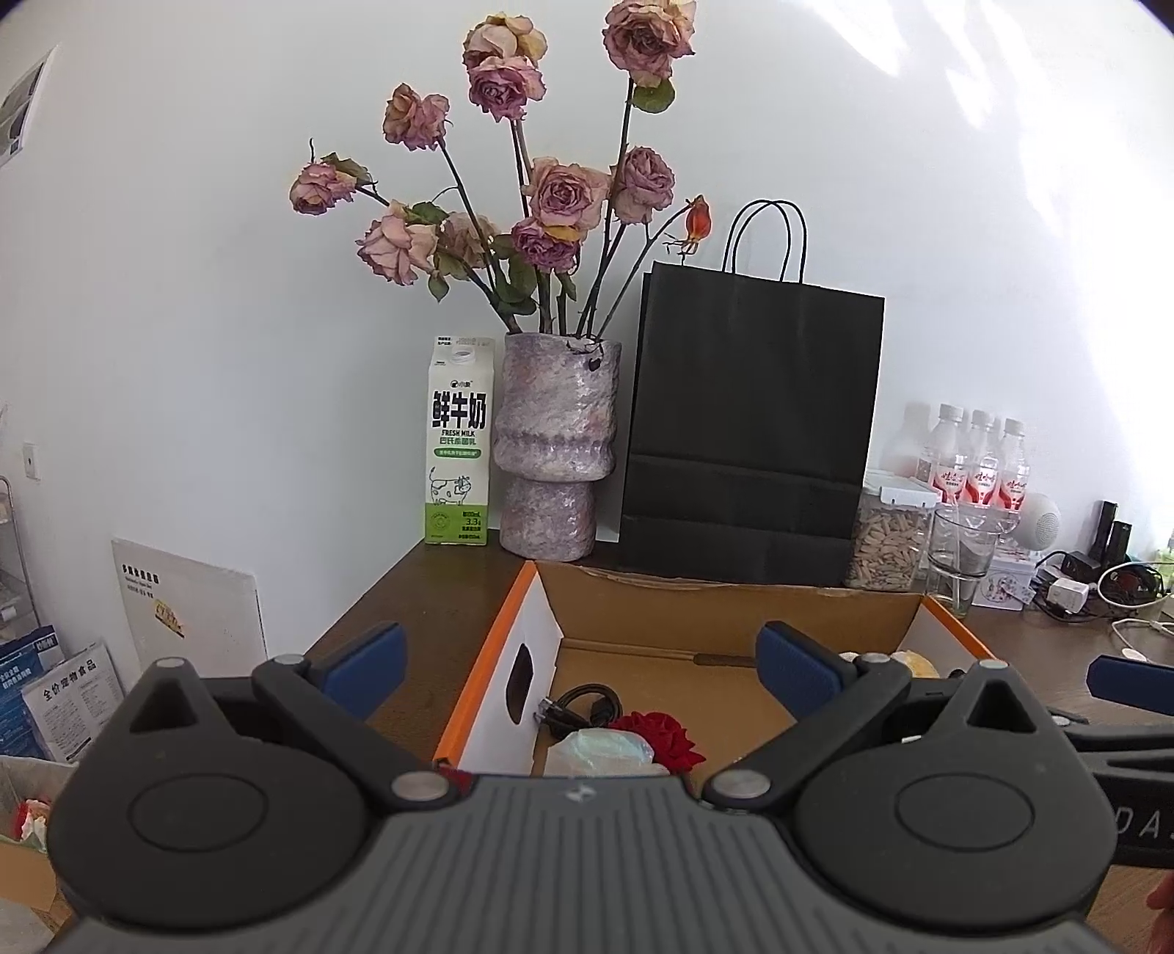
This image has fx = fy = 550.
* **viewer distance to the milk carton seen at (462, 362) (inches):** 22.5
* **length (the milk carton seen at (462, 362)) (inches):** 9.1
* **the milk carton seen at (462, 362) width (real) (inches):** 2.7
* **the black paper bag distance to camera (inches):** 21.0
